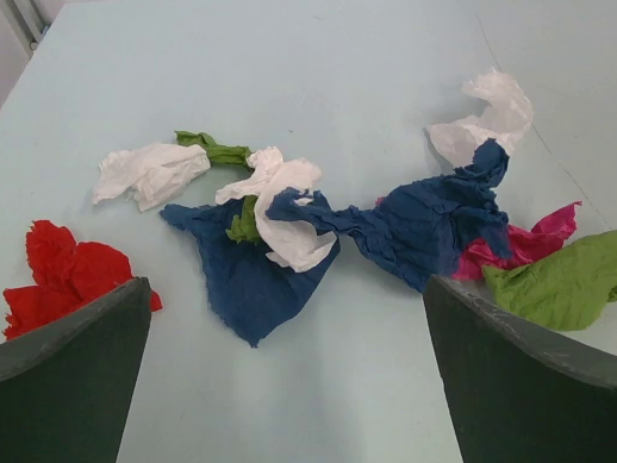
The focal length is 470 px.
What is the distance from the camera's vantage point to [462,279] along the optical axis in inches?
10.06

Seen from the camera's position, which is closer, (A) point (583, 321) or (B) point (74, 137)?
(A) point (583, 321)

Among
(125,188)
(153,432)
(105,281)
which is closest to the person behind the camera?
(153,432)

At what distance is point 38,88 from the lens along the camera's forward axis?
15.94 inches

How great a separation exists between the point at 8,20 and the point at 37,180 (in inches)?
10.16

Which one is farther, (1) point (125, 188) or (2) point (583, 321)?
(1) point (125, 188)

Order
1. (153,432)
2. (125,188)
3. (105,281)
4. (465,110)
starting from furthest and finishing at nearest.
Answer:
(465,110), (125,188), (105,281), (153,432)

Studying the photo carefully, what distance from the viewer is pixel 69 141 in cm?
35.8

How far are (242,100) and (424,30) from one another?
18.0cm

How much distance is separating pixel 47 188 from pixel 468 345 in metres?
0.32

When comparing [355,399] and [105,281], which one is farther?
[105,281]

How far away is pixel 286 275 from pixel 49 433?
0.569 ft

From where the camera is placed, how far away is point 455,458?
8.15 inches

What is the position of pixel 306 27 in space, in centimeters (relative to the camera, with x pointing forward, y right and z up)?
(43.3, -0.2, 19.0)

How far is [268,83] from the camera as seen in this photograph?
0.39m

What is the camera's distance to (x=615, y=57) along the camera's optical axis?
376 millimetres

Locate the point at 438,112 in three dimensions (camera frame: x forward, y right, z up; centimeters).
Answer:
(34.9, 9.7, 8.9)

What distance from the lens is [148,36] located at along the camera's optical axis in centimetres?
44.6

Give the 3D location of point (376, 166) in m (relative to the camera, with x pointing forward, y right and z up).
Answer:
(0.319, 0.046, 0.045)

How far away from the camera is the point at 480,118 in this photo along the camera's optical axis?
1.033 ft

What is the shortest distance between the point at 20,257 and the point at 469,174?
28.1cm

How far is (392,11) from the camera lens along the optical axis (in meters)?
0.44

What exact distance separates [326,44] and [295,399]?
12.28 inches
